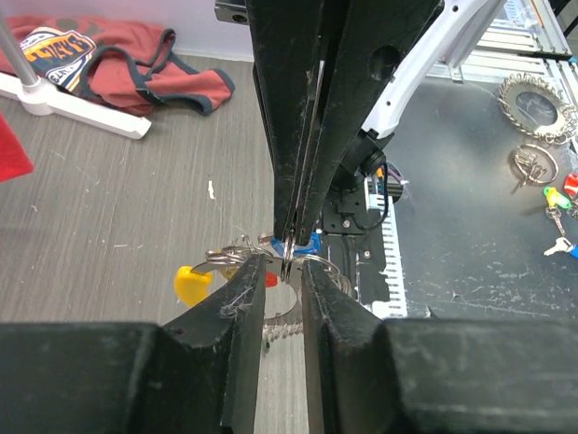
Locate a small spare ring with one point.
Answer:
(529, 163)

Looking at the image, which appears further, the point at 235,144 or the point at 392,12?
the point at 235,144

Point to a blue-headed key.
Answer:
(314, 245)

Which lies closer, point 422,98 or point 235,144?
point 235,144

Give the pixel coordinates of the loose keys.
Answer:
(556, 218)

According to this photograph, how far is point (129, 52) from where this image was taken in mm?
609

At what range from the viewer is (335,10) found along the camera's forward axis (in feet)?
0.291

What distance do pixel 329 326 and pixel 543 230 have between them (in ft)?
2.175

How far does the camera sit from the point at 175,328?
75 millimetres

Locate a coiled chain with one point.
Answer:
[532, 100]

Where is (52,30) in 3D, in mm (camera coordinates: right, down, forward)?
(-387, -305, 591)

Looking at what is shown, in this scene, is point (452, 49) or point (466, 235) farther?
point (452, 49)

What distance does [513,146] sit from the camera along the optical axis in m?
0.668

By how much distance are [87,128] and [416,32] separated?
0.604m

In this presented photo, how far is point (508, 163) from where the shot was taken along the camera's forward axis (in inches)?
25.57

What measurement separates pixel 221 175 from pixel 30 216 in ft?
0.890

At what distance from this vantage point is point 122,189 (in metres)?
0.535

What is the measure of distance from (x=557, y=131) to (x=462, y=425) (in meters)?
0.847

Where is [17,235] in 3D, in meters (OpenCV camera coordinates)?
(-0.368, 0.025, 0.486)

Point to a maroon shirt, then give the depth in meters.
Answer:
[128,74], 0.550 meters

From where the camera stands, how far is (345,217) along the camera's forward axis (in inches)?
21.78

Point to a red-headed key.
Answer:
(271, 279)

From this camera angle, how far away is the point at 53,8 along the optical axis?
655mm
